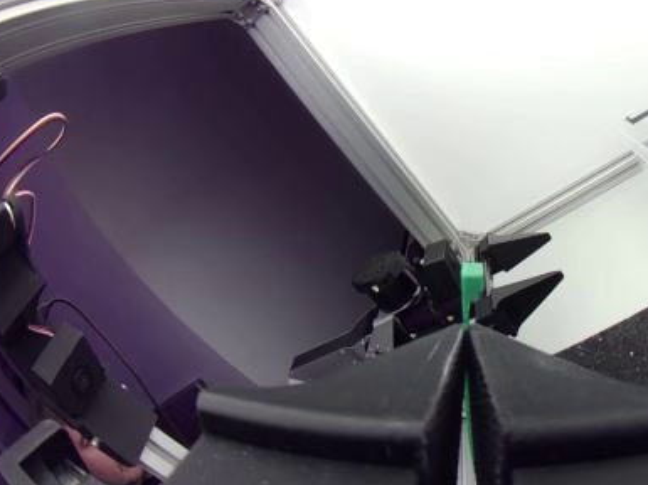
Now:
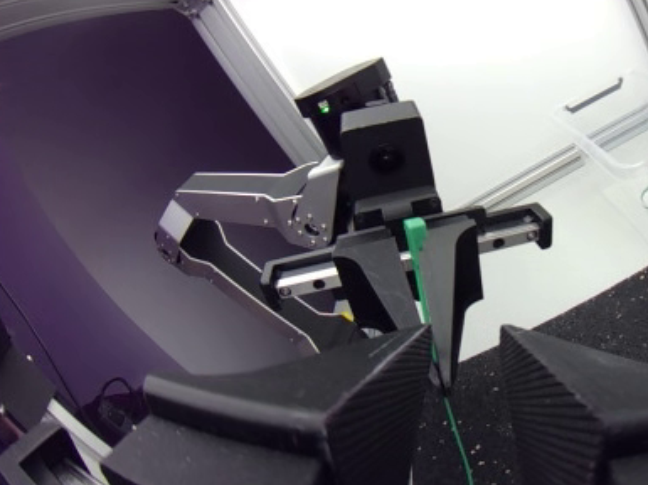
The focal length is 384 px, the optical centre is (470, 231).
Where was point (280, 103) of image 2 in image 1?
[341, 109]
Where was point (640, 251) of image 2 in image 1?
out of view
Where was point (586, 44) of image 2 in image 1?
[641, 53]
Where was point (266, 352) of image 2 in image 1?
hidden
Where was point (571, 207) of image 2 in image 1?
[631, 213]
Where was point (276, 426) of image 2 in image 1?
on the gripper
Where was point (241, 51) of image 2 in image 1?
[302, 60]
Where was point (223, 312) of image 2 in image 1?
[274, 311]
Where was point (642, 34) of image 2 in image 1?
out of view
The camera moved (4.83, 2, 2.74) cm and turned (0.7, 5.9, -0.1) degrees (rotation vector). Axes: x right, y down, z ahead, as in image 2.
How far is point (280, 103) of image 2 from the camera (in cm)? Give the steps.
Same point in image 1: (341, 109)
Lens distortion: too large to triangulate
Depth ≈ 63.8 cm
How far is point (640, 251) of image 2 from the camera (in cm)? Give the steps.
Same point in image 1: out of view, so can't triangulate
Depth ≈ 51.8 cm
